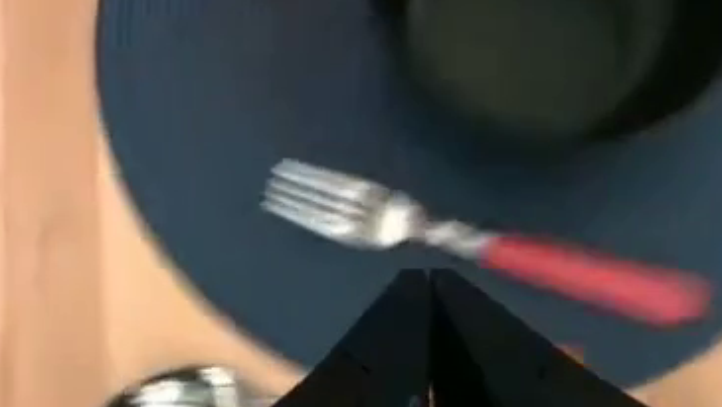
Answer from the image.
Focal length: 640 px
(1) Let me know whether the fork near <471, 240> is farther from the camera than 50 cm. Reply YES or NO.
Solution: NO
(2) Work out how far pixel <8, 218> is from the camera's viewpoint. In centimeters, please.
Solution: Depth: 31.2 cm.
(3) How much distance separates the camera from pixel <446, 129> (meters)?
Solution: It's roughly 0.305 m from the lens.
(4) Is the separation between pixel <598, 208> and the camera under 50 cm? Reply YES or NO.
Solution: YES
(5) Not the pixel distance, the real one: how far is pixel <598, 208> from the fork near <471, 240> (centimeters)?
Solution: Around 6.0 cm, point to point.
